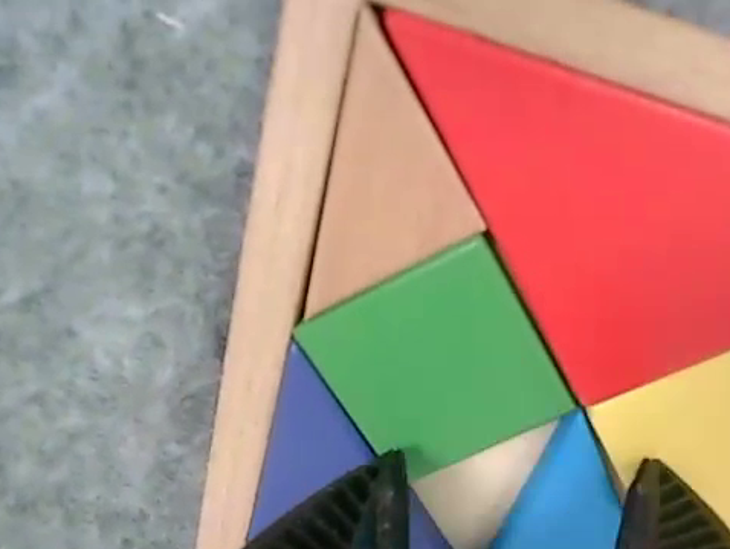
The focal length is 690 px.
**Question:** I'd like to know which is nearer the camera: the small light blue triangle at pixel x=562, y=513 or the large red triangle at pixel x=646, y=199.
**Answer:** the large red triangle

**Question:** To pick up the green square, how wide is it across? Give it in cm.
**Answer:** 3.8 centimetres

